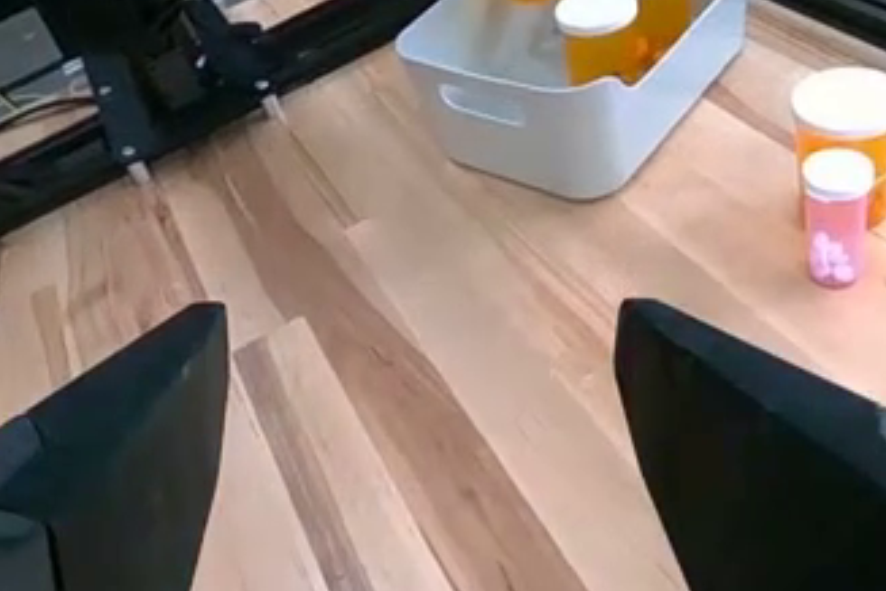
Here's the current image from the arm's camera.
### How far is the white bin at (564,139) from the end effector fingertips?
36 centimetres

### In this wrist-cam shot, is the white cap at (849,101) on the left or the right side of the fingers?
right

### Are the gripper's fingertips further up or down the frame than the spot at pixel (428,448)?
up

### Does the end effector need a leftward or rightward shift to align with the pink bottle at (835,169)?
right

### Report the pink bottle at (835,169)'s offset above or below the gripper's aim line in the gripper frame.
down 7 centimetres

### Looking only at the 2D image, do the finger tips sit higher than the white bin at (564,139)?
no

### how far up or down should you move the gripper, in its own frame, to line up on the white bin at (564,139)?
down 8 centimetres

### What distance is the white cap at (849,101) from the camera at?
39 centimetres

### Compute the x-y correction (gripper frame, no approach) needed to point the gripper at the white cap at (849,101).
right 21 centimetres, then down 4 centimetres

